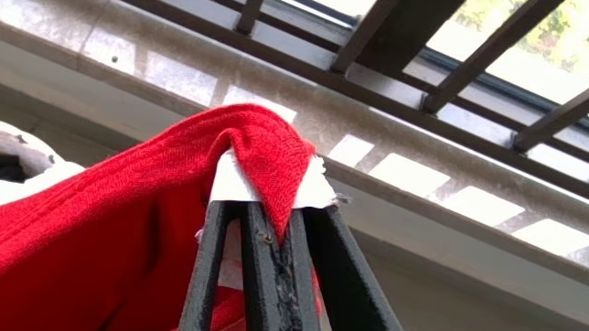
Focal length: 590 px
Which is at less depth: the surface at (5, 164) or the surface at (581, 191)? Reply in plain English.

That would be the surface at (5, 164).

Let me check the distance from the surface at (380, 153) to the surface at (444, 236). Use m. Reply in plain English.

It comes to 0.175 meters.

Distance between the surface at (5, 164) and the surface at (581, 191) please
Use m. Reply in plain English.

0.695 meters or so.

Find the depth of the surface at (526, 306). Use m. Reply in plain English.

It's 0.972 meters away.

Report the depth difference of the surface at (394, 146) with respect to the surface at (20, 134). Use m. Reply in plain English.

Approximately 0.201 meters.

